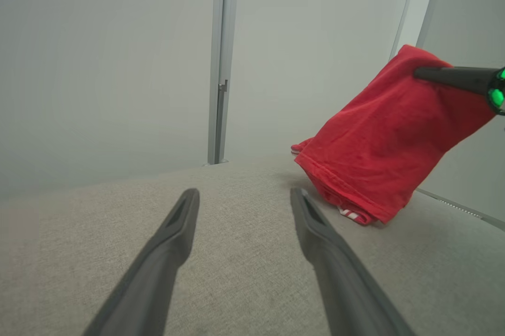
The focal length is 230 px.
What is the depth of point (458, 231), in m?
0.320
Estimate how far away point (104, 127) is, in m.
0.536
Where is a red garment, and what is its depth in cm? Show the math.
Pixel: (376, 150)
Endpoints: (355, 97), (428, 173)
Size in pixels = √((428 - 355)² + (173 - 97)²) = 105 px
Physical size ≈ 13.4 cm
Distance = focal length · physical size / size in pixels = 230 · 13.4 / 105 = 29.4 cm
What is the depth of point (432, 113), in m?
0.256
